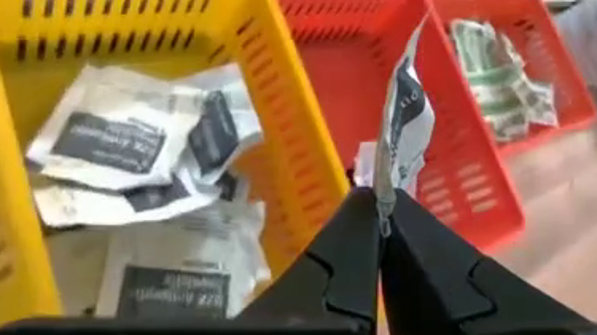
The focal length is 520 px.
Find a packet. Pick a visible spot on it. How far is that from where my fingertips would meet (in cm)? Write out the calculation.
Where the fingertips would meet: pixel (372, 217), depth ~ 11.0 cm
Packet: pixel (107, 145), depth ~ 18.4 cm
Forward = object depth - fingertip depth = 18.4 - 11.0 = 7.4 cm
Right of the fingertips ~ -8.8 cm
Down from the fingertips ~ -1.2 cm
Straight-line distance = sqrt(forward**2 + right**2 + down**2) = sqrt(7.4**2 + (-8.8)**2 + (-1.2)**2) = 11.6 cm
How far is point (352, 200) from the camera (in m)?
0.097
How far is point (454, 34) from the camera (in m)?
0.334
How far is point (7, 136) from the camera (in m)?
0.140
